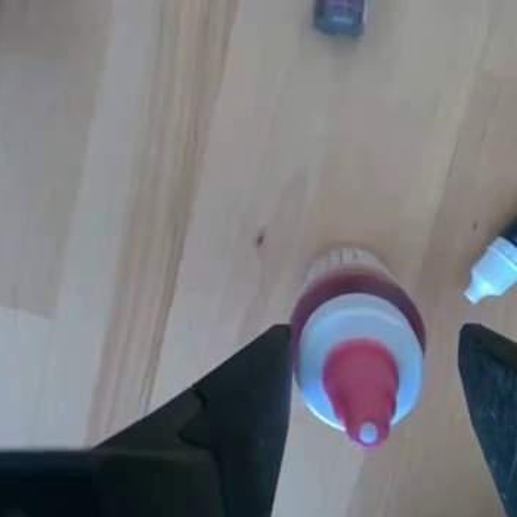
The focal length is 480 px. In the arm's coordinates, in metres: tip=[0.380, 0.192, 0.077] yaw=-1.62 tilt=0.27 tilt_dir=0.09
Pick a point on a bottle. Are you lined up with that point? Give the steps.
Bottle: at (358, 347)
Spot straight below the gripper: (373, 346)
Error right in the picture: about -0.004 m
Error up in the picture: about 0.004 m
Picture right, in the arm's axes = (cos(yaw), sin(yaw)) = (cos(-1.62), sin(-1.62)) = (-0.049, -0.999)
Picture up, in the arm's axes = (-sin(yaw), cos(yaw)) = (0.999, -0.049)
Move = error right * picture right + error up * picture up = -0.004 * (-0.049, -0.999) + 0.004 * (0.999, -0.049) = (0.004, 0.004) m
New position = tip + move = (0.380, 0.192) + (0.004, 0.004) = (0.384, 0.196) m
Length of the move = sqrt(0.004^2 + 0.004^2) = 0.006 m
Lined up (within 0.02 m)? 0.006 < 0.02, so yes
